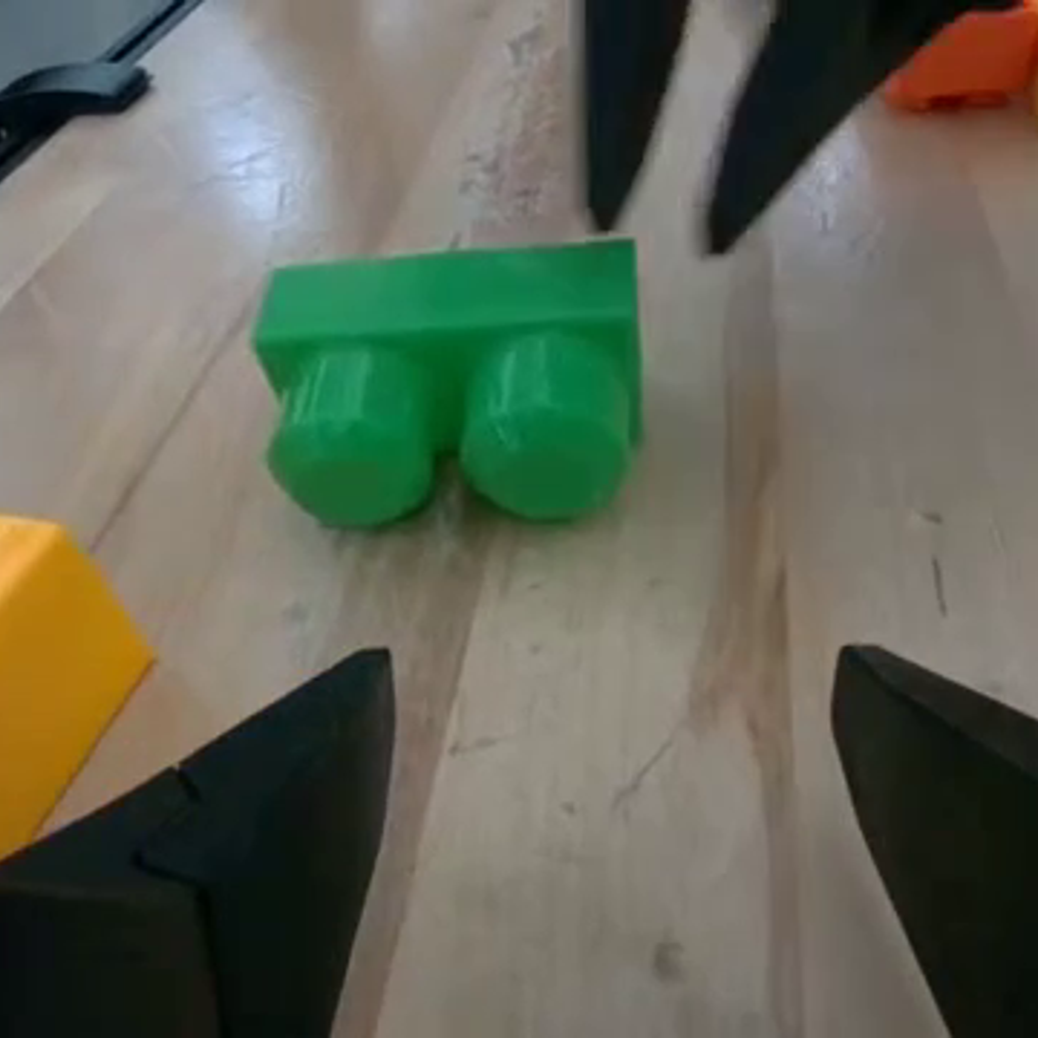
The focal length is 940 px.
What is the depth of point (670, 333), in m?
0.191
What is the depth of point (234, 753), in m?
0.076
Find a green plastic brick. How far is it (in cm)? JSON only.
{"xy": [448, 350], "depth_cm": 14.8}
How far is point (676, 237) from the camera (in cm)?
21.7
